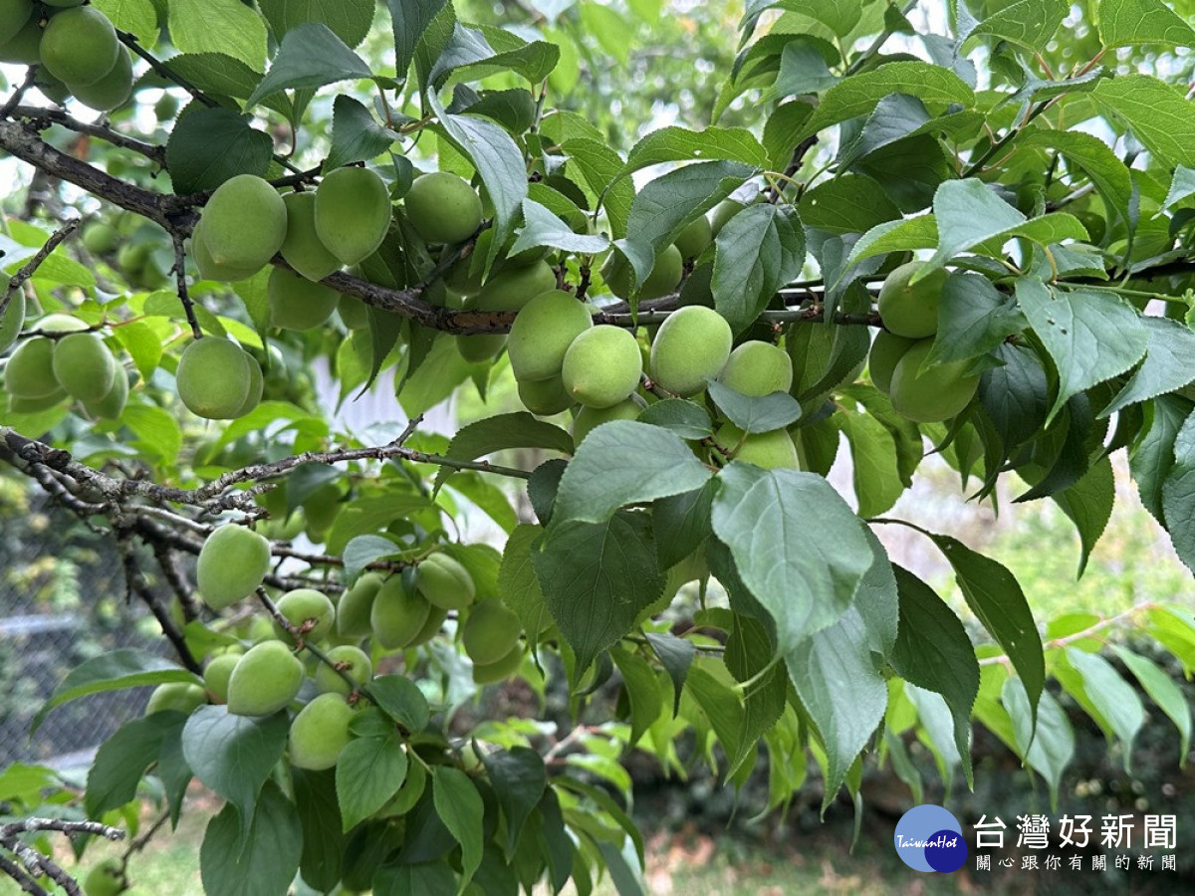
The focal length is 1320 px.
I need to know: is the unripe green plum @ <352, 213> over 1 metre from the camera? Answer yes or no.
No
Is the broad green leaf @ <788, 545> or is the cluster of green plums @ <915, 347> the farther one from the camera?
That's the cluster of green plums.
